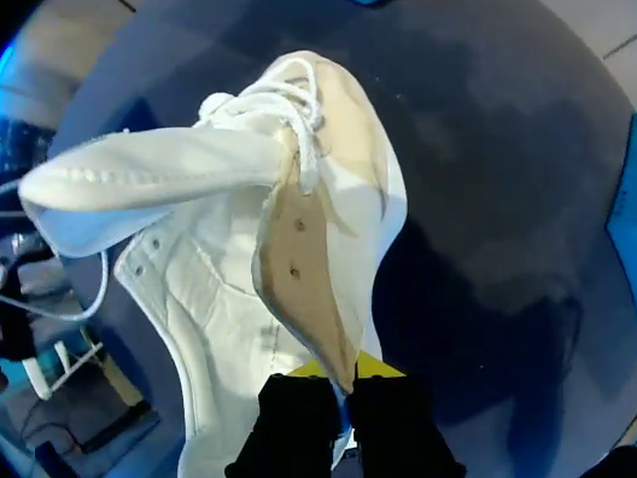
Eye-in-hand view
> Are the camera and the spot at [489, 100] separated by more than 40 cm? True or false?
false
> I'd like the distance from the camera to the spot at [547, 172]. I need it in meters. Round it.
0.18 m
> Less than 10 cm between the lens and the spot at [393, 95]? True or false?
false
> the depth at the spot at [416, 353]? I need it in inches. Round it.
8 in
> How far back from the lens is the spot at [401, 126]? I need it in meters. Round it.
0.21 m
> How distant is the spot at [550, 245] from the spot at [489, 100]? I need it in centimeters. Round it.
17 cm
